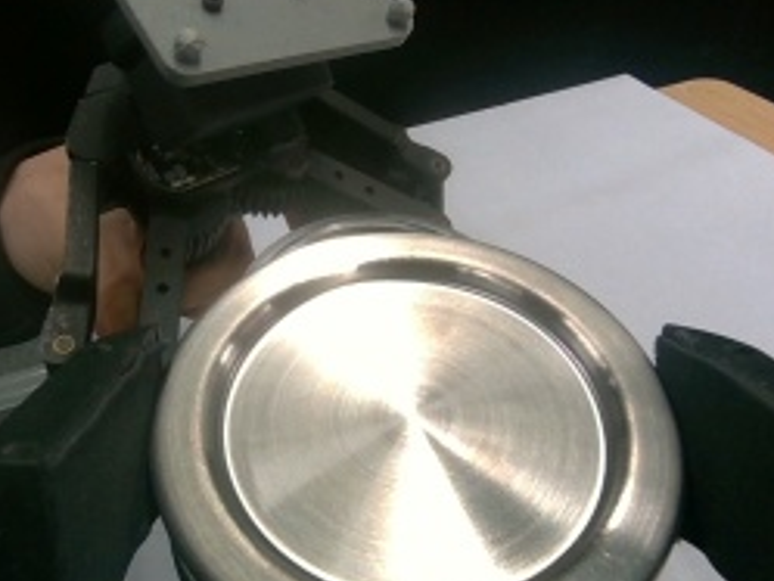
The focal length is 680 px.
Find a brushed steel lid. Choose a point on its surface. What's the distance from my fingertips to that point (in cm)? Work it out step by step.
Where the fingertips would meet: pixel (400, 380), depth ≈ 11.2 cm
Brushed steel lid: pixel (414, 461), depth ≈ 8.0 cm
Forward = object depth - fingertip depth = 8.0 - 11.2 = -3.2 cm
Right of the fingertips ≈ -0.1 cm
Down from the fingertips ≈ 0.7 cm
Straight-line distance = √(forward² + right² + down²) = √((-3.2)² + (-0.1)² + 0.7²) = 3.3 cm
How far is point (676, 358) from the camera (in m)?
0.087
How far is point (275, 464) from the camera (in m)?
0.080
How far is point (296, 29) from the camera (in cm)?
14.6
